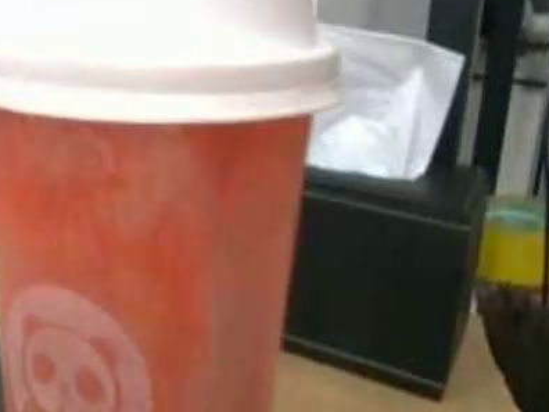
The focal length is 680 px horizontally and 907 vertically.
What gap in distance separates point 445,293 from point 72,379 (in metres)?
0.339

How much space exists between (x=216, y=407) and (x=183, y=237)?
32 mm

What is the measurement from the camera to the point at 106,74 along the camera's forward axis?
117mm

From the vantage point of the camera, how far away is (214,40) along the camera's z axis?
12.6 cm

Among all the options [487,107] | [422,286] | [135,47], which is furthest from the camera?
[487,107]

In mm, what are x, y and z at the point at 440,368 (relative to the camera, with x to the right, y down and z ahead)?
(102, 78, 445)

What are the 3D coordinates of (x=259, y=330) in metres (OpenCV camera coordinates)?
(-0.004, 0.021, 0.150)

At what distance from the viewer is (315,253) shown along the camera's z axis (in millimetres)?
461

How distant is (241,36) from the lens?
0.129 meters

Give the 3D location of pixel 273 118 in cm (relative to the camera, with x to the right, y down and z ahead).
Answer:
(-0.1, -1.3, 13.5)

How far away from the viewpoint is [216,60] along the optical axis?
0.400 feet

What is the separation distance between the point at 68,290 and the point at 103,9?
41 mm

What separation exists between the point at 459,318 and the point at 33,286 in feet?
1.187

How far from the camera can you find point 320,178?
1.542 ft

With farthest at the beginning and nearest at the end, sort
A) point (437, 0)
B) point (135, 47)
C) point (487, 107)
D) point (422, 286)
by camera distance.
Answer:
1. point (487, 107)
2. point (437, 0)
3. point (422, 286)
4. point (135, 47)

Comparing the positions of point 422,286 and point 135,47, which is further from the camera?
point 422,286

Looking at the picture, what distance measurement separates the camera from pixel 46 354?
135 millimetres

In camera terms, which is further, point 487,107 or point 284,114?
point 487,107

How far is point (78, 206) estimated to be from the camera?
4.90 inches

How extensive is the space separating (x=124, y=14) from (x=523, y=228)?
72.8 centimetres

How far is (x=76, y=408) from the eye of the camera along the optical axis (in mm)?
136

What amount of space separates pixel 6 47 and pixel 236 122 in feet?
0.147
